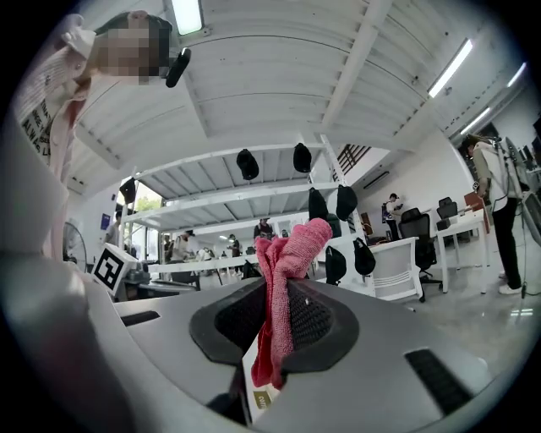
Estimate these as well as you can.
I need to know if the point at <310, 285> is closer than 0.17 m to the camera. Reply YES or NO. YES.
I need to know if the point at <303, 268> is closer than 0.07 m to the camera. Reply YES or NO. NO.
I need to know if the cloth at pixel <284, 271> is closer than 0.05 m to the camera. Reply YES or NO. NO.
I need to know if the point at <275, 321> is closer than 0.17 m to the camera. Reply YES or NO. YES.
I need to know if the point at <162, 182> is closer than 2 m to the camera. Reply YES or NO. YES.
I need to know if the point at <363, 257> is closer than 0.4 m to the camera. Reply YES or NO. NO.
